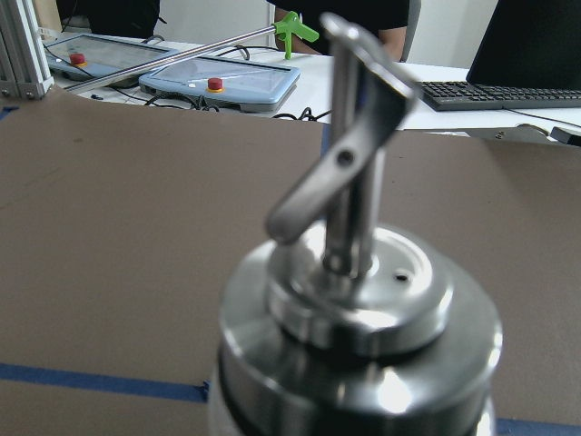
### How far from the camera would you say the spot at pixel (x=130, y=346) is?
27.0cm

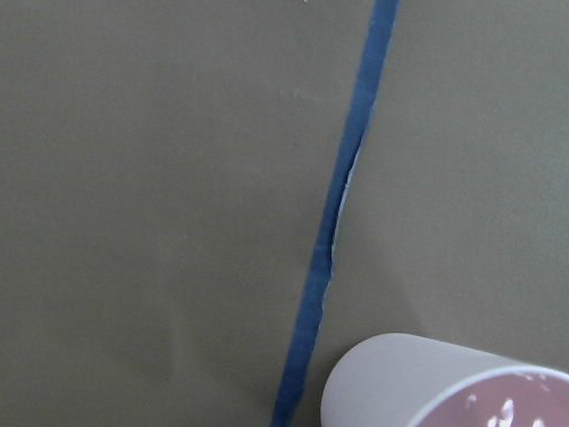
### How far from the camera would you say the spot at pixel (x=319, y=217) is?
21.0cm

